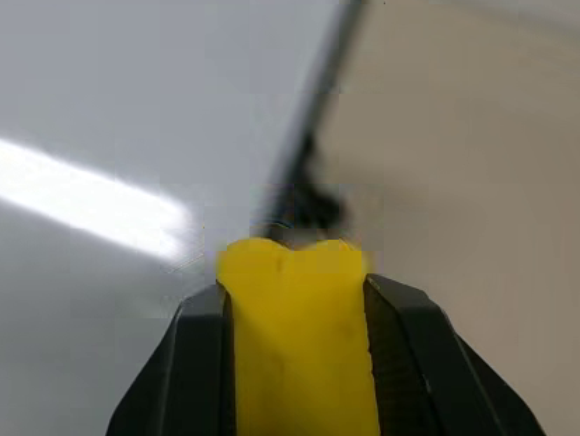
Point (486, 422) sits 2.6 inches from the camera.
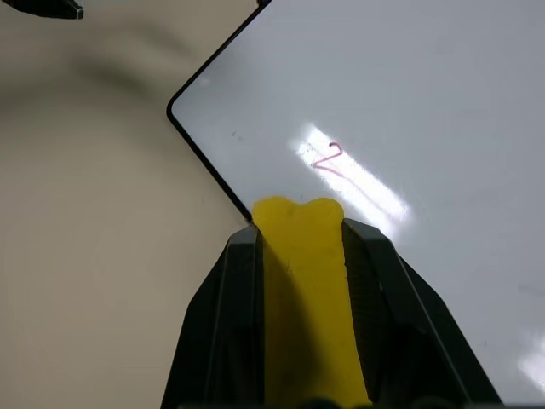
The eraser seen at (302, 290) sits 3.6 inches from the camera.
